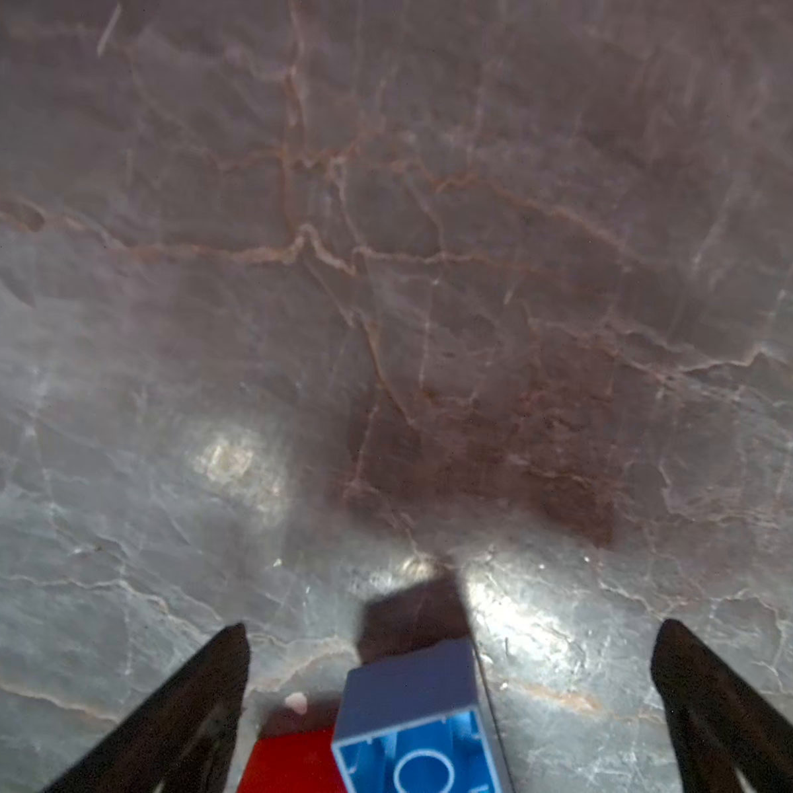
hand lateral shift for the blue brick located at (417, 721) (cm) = 0.6 left
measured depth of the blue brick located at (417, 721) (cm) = 9.2
